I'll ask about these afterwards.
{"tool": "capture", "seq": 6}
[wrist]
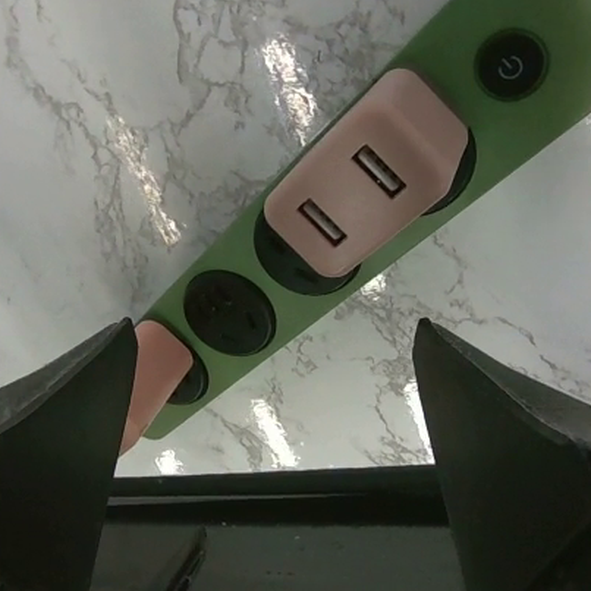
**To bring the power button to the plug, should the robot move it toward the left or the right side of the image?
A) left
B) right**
A

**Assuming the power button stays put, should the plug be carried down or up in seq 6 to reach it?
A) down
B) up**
B

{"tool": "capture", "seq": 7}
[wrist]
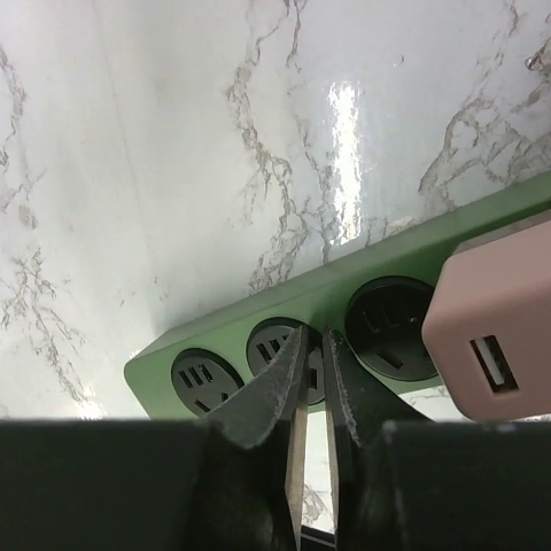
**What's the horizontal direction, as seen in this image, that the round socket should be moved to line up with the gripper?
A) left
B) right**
A

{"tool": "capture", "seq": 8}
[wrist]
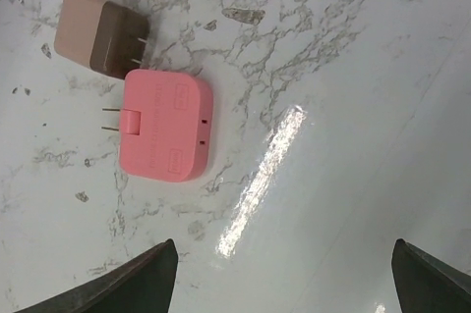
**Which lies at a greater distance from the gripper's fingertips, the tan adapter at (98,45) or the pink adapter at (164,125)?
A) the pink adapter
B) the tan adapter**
B

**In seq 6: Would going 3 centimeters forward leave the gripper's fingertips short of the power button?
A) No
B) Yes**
B

